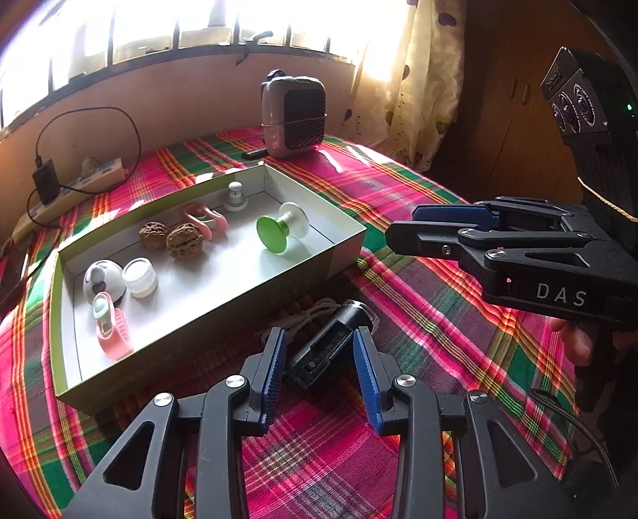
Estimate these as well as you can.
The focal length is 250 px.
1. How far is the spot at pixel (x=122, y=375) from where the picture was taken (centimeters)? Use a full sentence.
In this image, the depth of the spot at pixel (x=122, y=375) is roughly 9.2 cm.
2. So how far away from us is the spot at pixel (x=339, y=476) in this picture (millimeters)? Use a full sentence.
The distance from the camera to the spot at pixel (x=339, y=476) is 95 mm.
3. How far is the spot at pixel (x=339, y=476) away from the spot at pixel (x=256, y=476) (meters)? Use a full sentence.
Measured in 3D, the distance from the spot at pixel (x=339, y=476) to the spot at pixel (x=256, y=476) is 0.043 m.
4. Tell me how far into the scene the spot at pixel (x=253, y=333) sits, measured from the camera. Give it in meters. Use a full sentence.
Seen from the camera, the spot at pixel (x=253, y=333) lies at a depth of 0.149 m.
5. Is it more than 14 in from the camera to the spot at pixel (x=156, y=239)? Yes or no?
no
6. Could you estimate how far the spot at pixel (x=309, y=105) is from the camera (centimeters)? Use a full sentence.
In this image, the depth of the spot at pixel (x=309, y=105) is roughly 31.1 cm.
